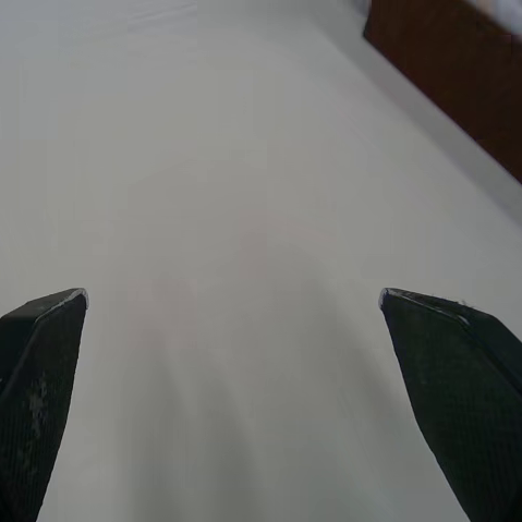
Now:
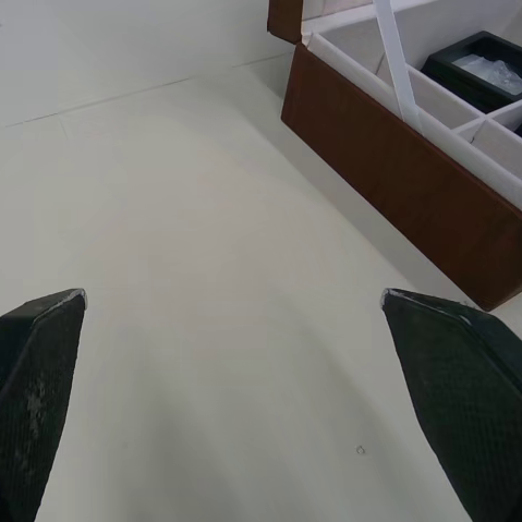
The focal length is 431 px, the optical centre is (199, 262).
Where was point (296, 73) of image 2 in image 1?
out of view
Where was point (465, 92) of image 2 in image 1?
out of view
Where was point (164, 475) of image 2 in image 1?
[226, 360]
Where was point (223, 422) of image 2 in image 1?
[283, 319]
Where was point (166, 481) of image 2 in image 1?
[228, 365]
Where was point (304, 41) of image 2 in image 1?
out of view
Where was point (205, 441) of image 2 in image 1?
[265, 335]
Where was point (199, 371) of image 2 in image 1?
[261, 274]
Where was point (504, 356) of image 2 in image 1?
on the gripper
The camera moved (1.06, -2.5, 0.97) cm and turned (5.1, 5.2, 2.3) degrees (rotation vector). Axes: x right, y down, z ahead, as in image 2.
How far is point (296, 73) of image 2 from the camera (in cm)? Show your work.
In image 1: out of view, so can't triangulate
Estimated depth: about 25.5 cm
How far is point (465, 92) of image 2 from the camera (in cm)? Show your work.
In image 1: out of view, so can't triangulate
Estimated depth: about 28.6 cm
